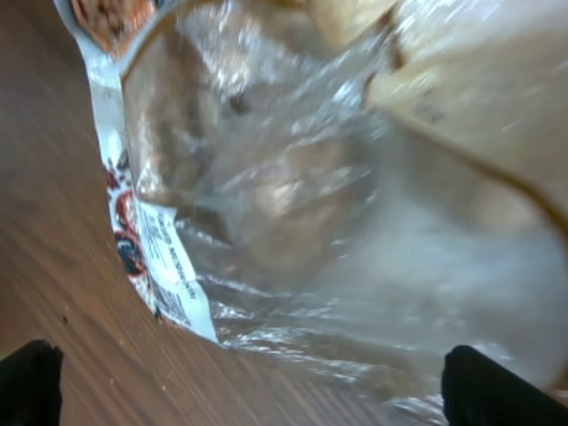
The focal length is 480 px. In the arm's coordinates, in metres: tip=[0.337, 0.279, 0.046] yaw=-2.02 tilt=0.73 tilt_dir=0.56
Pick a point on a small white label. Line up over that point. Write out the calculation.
Small white label: pixel (182, 299)
Going straight down, the gripper lands at: (373, 305)
Offset right in the image ~ -0.047 m
Offset up in the image ~ 0.000 m
Image right, in the arm's axes = (cos(yaw), sin(yaw)) = (cos(-2.02), sin(-2.02)) = (-0.434, -0.901)
Image up, in the arm's axes = (-sin(yaw), cos(yaw)) = (0.901, -0.434)
Move = offset right * image right + offset up * image up = -0.047 * (-0.434, -0.901) + 0.000 * (0.901, -0.434) = (0.020, 0.042) m
Target = tip + move = (0.337, 0.279) + (0.020, 0.042) = (0.357, 0.321) m
Length of the move = sqrt(0.020**2 + 0.042**2) = 0.047 m
Already lined up (within 0.02 m)? 0.047 >= 0.02, so no
